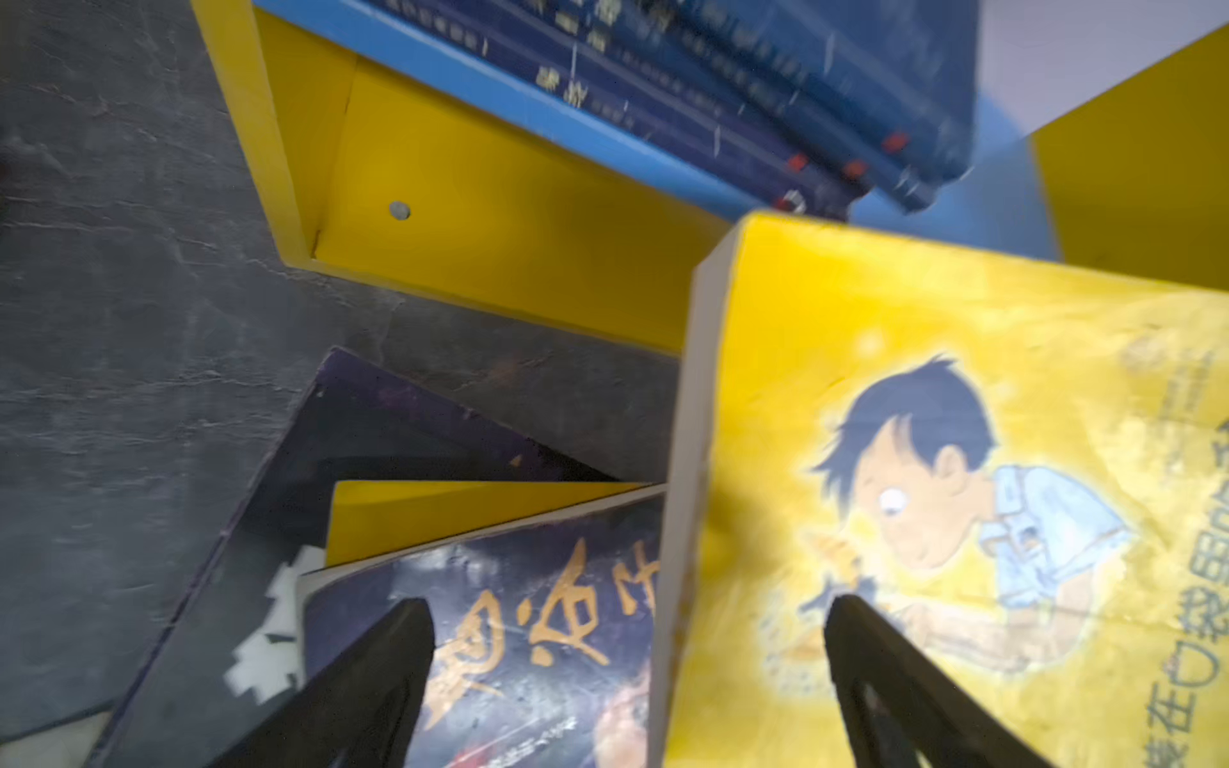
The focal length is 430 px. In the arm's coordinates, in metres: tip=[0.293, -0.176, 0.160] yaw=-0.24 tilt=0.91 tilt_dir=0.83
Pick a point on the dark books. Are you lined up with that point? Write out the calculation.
Dark books: at (532, 639)
Spot straight below the gripper: (506, 587)
Offset right in the picture: about 0.013 m
Offset up in the picture: about -0.018 m
Picture right, in the arm's axes = (cos(yaw), sin(yaw)) = (cos(-0.24), sin(-0.24)) = (0.971, -0.238)
Picture up, in the arm's axes = (-sin(yaw), cos(yaw)) = (0.238, 0.971)
Move = offset right * picture right + offset up * picture up = 0.013 * (0.971, -0.238) + (-0.018) * (0.238, 0.971) = (0.008, -0.021) m
New position = tip + move = (0.293, -0.176) + (0.008, -0.021) = (0.301, -0.197) m
Distance to move = sqrt(0.008^2 + (-0.021)^2) = 0.022 m
Lined up (within 0.02 m)? 0.022 >= 0.02, so no
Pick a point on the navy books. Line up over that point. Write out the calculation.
Navy books: at (765, 87)
Spot straight below the gripper: (506, 587)
Offset right in the picture: about 0.022 m
Offset up in the picture: about 0.121 m
Picture right, in the arm's axes = (cos(yaw), sin(yaw)) = (cos(-0.24), sin(-0.24)) = (0.971, -0.238)
Picture up, in the arm's axes = (-sin(yaw), cos(yaw)) = (0.238, 0.971)
Move = offset right * picture right + offset up * picture up = 0.022 * (0.971, -0.238) + 0.121 * (0.238, 0.971) = (0.050, 0.112) m
New position = tip + move = (0.293, -0.176) + (0.050, 0.112) = (0.343, -0.064) m
Distance to move = sqrt(0.050^2 + 0.112^2) = 0.123 m
Already lined up (within 0.02 m)? 0.123 >= 0.02, so no
